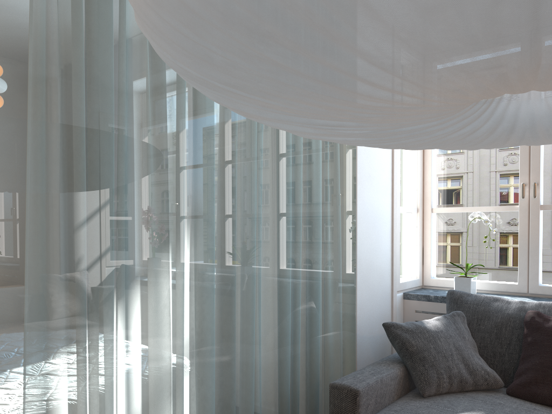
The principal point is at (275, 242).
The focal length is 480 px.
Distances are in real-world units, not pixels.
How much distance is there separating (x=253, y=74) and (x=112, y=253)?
3.10ft

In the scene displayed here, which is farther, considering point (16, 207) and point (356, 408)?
point (356, 408)

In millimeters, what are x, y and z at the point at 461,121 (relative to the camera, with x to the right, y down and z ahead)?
(393, -258, 1012)

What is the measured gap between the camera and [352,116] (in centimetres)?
87

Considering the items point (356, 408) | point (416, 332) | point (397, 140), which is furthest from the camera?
point (416, 332)

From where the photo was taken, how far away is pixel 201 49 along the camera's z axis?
738 millimetres

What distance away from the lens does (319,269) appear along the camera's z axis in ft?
7.98

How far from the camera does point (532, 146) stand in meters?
2.98

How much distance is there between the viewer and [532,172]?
299 centimetres

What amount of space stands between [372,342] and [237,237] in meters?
1.33

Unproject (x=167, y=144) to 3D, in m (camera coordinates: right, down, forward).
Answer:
(-0.38, -0.35, 1.68)

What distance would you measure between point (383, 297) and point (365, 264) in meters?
0.31

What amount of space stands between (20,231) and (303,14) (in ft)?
3.48

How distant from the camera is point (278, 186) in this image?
2.17m

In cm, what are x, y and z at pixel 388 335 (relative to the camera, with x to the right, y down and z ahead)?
(59, 48, 248)

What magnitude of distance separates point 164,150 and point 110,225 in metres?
0.34

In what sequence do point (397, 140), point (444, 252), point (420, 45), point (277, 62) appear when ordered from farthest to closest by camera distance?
point (444, 252) → point (397, 140) → point (277, 62) → point (420, 45)

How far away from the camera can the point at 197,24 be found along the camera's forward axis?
0.67 meters

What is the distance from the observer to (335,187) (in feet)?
8.30

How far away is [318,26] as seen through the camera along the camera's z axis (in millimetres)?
584

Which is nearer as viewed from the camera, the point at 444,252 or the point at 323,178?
the point at 323,178

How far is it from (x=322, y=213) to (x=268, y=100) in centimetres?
160

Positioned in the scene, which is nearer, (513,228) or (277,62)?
(277,62)
